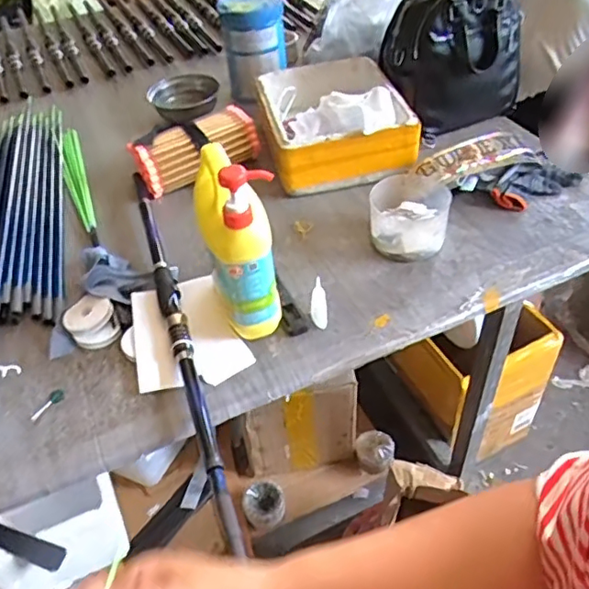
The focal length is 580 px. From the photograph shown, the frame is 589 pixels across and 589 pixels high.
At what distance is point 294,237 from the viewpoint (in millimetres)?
918

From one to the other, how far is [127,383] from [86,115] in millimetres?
776

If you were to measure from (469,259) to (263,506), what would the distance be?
72.4 cm

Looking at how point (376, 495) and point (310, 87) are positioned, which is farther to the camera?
point (376, 495)

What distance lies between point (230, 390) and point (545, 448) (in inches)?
43.97

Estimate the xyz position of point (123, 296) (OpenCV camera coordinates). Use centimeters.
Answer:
(-24.5, 0.3, 82.5)

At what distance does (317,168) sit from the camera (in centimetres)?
97.8

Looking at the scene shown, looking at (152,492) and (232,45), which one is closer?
(232,45)

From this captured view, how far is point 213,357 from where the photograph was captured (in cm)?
73.1

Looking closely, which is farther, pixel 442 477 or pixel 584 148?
pixel 584 148

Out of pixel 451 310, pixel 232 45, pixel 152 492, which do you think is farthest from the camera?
pixel 152 492

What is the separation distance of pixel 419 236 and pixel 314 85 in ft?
1.43

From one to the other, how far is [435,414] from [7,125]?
1143mm

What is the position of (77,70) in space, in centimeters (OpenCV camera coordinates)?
(-54.0, -55.8, 143.3)

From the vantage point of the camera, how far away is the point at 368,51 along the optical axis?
1280 mm

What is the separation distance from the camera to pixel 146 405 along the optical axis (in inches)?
27.49

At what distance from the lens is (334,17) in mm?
1262

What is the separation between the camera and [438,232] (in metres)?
0.83

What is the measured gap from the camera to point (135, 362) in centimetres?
74.1

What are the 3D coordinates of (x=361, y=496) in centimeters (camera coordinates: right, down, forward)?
(16.8, 50.5, 143.7)

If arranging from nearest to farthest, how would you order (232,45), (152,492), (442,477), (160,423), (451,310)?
(160,423) < (451,310) < (442,477) < (232,45) < (152,492)

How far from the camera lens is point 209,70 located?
1.46 m

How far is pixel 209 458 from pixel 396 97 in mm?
712
